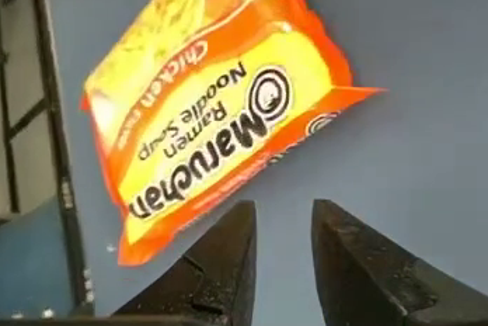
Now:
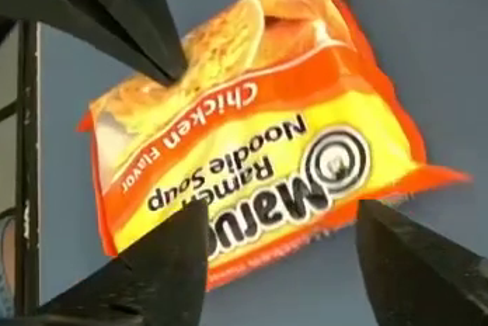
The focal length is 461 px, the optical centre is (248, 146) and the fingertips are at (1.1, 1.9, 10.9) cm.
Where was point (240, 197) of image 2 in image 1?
[204, 137]
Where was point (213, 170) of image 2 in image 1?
[184, 120]
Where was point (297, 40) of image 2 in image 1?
out of view
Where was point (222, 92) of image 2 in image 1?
[181, 52]
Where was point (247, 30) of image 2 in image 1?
out of view
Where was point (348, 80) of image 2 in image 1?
[271, 25]
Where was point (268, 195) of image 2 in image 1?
[225, 132]
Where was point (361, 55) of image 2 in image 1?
out of view
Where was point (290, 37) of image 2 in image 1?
out of view
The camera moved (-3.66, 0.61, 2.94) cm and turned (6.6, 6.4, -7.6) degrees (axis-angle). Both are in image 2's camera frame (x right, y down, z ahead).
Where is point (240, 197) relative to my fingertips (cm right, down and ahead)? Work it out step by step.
Same point in image 1: (204, 137)
Lens distortion: small
Without the rotation = (204, 137) rotated by (-6.6, -6.4, 7.6) degrees = (149, 181)
Parallax in x = 149 - 240 = -91 px
Pixels from centre = 149 - 248 = -99 px
Depth = (focal length * move right - pixels from centre * move ahead) / parallax = (461 * (-3.66) - (-99) * 2.94) / (-91) = (-1687.26 - (-291.06)) / (-91) = -1396.2 / (-91) = 15.3 cm
Right of the camera = (x - centre x) * depth / focal length = (240 - 248) * 15.3 / 461 = -0.3 cm
Down from the camera = (y - centre y) * depth / focal length = (197 - 146) * 15.3 / 461 = 1.7 cm
From the fingertips = (right, down, depth) - fingertips = (-0.3, 1.7, 15.3) - (1.1, 1.9, 10.9) = (-1.4, -0.2, 4.4) cm
If I closed now, would that point be between the fingertips? no
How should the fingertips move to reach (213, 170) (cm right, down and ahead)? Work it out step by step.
Same point in image 1: (184, 120)
Lens distortion: small
Without the rotation = (184, 120) rotated by (-6.6, -6.4, 7.6) degrees = (131, 161)
Parallax in x = 131 - 213 = -82 px
Pixels from centre = 131 - 248 = -117 px
Depth = (focal length * move right - pixels from centre * move ahead) / parallax = (461 * (-3.66) - (-117) * 2.94) / (-82) = (-1687.26 - (-343.98)) / (-82) = -1343.28 / (-82) = 16.4 cm
Right of the camera = (x - centre x) * depth / focal length = (213 - 248) * 16.4 / 461 = -1.2 cm
Down from the camera = (y - centre y) * depth / focal length = (170 - 146) * 16.4 / 461 = 0.9 cm
From the fingertips = (right, down, depth) - fingertips = (-1.2, 0.9, 16.4) - (1.1, 1.9, 10.9) = (-2.3, -1.0, 5.5) cm
If I closed now, would that point be between the fingertips? no
